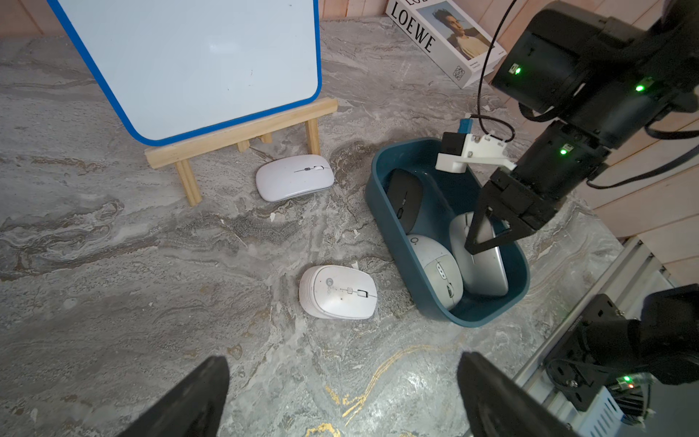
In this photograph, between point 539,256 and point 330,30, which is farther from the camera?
point 330,30

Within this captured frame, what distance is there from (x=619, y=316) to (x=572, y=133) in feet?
1.227

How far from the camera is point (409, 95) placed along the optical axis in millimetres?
500

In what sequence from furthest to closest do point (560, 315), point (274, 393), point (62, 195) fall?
point (560, 315) > point (62, 195) > point (274, 393)

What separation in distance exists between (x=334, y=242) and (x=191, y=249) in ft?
0.567

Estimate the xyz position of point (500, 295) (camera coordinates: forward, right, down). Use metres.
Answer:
(0.321, 0.205, 0.089)

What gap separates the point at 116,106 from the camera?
20.2cm

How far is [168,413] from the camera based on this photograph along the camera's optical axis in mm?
64

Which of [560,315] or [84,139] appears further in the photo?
[560,315]

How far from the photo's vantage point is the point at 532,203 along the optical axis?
0.795ft

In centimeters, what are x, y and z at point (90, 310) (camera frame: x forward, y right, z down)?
(24.4, -25.4, 8.3)

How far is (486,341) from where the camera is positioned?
33.8 cm

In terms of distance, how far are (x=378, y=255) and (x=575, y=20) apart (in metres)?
0.279

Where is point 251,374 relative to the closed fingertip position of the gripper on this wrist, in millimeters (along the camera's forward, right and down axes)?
(162, -97, 99)

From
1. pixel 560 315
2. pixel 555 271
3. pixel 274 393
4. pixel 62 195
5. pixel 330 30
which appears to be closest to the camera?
pixel 274 393

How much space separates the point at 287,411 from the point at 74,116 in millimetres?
430

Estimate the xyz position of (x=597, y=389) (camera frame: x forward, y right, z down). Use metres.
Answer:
(0.337, 0.351, 0.216)

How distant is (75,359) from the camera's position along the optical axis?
22.8 centimetres

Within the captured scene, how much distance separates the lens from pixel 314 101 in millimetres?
312

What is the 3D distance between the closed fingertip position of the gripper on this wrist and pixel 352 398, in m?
0.221

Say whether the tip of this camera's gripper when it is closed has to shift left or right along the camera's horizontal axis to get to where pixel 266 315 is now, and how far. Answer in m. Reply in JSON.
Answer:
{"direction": "left", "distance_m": 0.089}

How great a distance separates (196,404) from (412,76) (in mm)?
605

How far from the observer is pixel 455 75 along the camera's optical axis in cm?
55.2

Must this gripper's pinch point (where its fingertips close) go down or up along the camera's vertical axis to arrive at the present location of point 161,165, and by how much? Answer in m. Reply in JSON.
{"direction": "up", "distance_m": 0.102}

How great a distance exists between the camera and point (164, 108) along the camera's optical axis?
22.1cm

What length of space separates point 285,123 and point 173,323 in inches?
9.38

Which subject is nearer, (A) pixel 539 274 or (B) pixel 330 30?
(A) pixel 539 274
